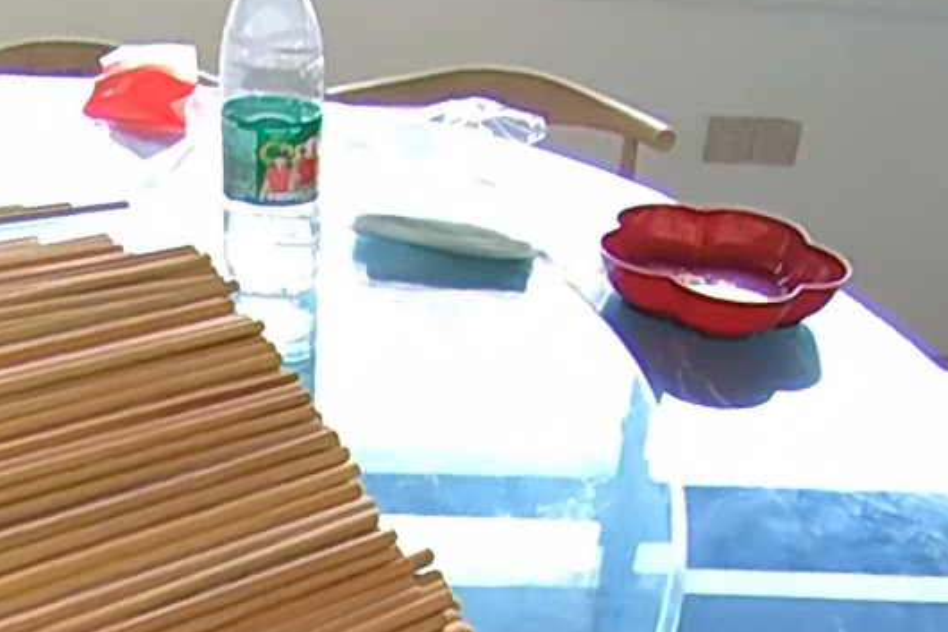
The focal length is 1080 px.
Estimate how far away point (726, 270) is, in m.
0.762
